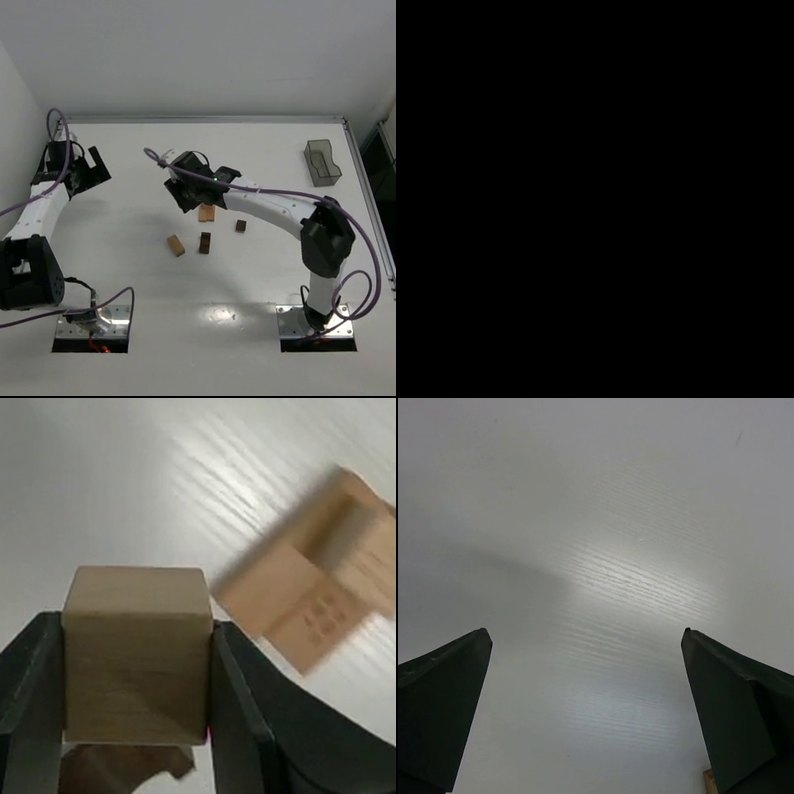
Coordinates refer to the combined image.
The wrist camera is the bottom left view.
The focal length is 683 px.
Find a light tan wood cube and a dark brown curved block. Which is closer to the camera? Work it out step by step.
Light tan wood cube: at (133, 653), depth ≈ 13.4 cm
Dark brown curved block: at (109, 791), depth ≈ 27.7 cm
Comparison: 13.4 < 27.7
Closer to the camera: light tan wood cube
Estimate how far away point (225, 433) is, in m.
0.274
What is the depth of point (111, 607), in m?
0.134
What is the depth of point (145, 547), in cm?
28.0
